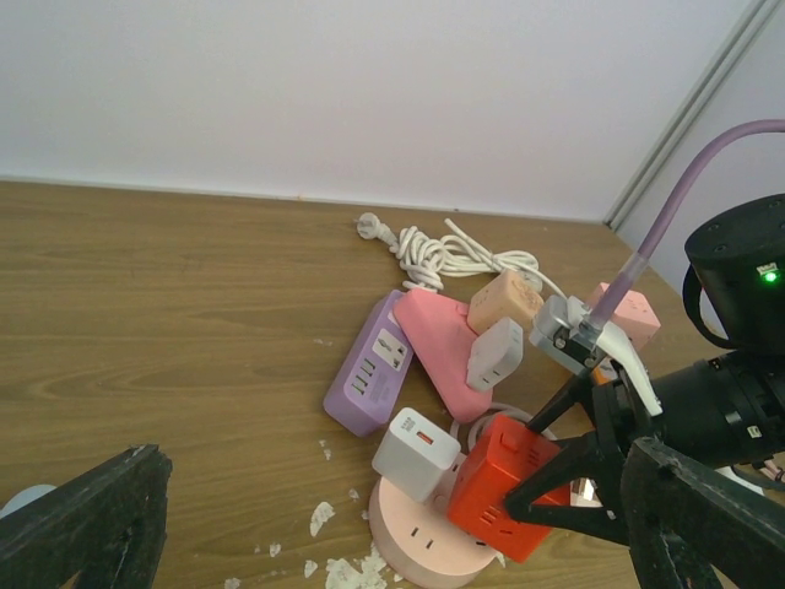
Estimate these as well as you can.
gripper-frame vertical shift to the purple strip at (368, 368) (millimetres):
down: 163
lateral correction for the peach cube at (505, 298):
right
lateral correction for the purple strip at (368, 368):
left
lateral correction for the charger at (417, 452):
right
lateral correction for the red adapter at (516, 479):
right
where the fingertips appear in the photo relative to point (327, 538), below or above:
above
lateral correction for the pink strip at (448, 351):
right
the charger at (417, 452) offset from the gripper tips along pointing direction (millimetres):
179
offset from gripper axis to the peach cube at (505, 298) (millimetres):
right: 110 / down: 127
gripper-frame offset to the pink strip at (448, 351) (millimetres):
right: 52 / down: 164 / forward: 311
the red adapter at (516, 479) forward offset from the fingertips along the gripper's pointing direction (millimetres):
146
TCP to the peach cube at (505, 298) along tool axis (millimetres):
348
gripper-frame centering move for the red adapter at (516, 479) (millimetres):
right: 76 / down: 153
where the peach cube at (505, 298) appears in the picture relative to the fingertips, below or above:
above
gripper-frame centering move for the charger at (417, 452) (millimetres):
right: 17 / down: 162
